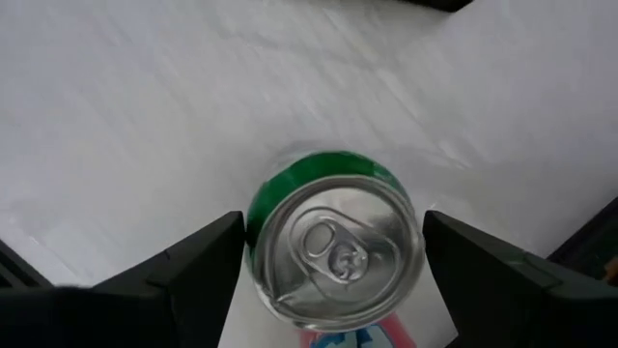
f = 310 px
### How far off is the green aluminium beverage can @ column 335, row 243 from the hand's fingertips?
0.7 cm

